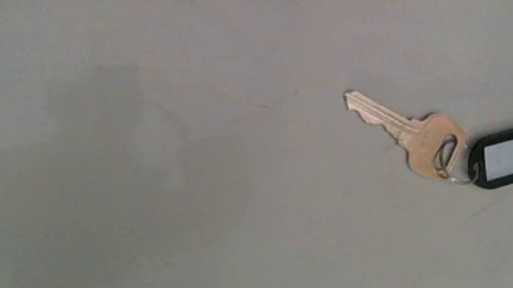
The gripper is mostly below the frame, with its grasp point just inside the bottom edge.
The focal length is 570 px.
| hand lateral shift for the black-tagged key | 102 mm right |
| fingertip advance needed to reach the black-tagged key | 119 mm |
